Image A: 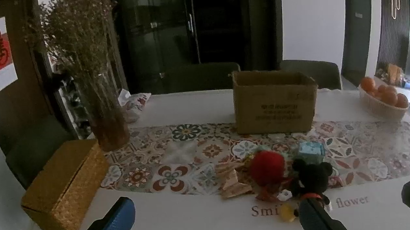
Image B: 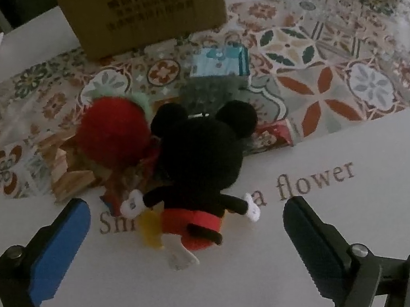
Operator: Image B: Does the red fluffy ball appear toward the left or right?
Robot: left
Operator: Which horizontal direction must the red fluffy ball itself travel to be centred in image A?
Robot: left
